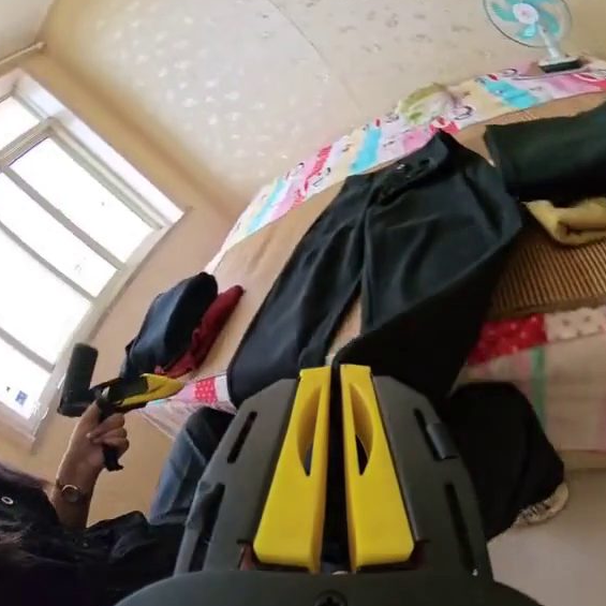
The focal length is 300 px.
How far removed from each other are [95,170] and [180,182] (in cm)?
69.6

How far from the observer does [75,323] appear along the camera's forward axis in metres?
1.677

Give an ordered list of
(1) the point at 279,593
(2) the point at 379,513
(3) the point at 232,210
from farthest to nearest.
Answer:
(3) the point at 232,210, (2) the point at 379,513, (1) the point at 279,593

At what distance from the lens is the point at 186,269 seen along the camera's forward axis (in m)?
2.127

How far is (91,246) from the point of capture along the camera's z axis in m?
1.869

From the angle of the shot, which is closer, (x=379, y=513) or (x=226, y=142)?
(x=379, y=513)

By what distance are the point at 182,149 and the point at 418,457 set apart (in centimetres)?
249.9

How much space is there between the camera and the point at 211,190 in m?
2.251

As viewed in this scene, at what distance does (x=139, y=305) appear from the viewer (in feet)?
6.089

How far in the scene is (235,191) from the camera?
2198 mm

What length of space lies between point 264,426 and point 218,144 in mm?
2271

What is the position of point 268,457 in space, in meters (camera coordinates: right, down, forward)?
(-0.010, 0.041, 0.073)

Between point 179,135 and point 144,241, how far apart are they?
0.822 meters

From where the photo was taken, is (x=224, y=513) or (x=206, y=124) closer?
(x=224, y=513)

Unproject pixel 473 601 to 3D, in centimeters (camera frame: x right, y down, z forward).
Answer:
(3.0, 5.0, 2.9)

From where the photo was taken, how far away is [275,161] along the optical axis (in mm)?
1940

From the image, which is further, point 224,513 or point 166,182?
point 166,182

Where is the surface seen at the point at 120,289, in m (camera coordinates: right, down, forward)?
(-1.181, -0.140, 1.799)

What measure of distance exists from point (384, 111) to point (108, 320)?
200.6cm

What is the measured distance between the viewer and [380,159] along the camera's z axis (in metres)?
0.989

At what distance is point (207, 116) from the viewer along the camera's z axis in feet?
5.996

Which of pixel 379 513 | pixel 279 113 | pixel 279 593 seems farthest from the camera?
pixel 279 113

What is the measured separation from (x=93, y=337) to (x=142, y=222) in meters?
0.997
